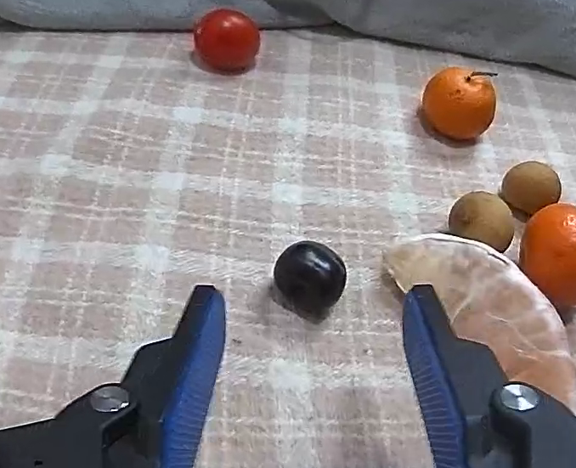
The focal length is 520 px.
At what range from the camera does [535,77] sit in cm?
30.4

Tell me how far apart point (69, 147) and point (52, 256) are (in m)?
0.05

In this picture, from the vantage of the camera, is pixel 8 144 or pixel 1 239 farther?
pixel 8 144

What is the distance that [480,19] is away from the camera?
282 millimetres

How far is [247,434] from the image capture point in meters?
0.15

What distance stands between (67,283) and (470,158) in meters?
0.19

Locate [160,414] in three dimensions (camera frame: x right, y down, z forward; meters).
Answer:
(-0.021, 0.030, 0.082)

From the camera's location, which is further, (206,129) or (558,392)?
(206,129)

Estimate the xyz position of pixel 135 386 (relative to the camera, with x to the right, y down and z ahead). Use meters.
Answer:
(-0.028, 0.028, 0.090)

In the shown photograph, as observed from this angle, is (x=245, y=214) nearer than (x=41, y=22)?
Yes

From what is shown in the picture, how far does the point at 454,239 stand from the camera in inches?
7.30

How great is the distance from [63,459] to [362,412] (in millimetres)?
110

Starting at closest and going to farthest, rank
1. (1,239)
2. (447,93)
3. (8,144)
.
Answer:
(1,239), (8,144), (447,93)

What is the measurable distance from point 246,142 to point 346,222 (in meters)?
0.06

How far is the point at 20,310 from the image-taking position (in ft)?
0.53

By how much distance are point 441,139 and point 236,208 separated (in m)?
0.11

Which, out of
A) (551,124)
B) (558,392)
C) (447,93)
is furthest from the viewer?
(551,124)

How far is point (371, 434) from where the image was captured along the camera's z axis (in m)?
0.16

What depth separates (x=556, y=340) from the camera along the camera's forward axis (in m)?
0.16

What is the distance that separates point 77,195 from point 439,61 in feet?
0.72

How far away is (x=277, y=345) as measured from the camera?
0.17 meters

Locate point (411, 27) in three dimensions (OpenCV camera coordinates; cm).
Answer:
(7.3, -12.1, 28.6)

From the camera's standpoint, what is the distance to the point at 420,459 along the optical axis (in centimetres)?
15.2
